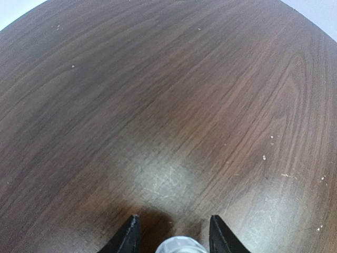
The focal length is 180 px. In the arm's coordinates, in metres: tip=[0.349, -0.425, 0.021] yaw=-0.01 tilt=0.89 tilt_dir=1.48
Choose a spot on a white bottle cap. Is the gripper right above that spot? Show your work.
White bottle cap: at (180, 245)
Spot straight below the gripper: (173, 222)
Gap right in the image ≈ 0.004 m
Gap up in the image ≈ -0.015 m
Image right, in the arm's axes = (cos(yaw), sin(yaw)) = (cos(-0.01), sin(-0.01)) = (1.000, -0.010)
Image up, in the arm's axes = (-sin(yaw), cos(yaw)) = (0.010, 1.000)
Move = gap right × image right + gap up × image up = 0.004 × (1.000, -0.010) + (-0.015) × (0.010, 1.000) = (0.004, -0.015) m
Target = tip + move = (0.349, -0.425) + (0.004, -0.015) = (0.353, -0.440) m
Length of the move = √(0.004² + (-0.015)²) = 0.016 m
Lined up (within 0.02 m)? 0.016 < 0.02, so yes
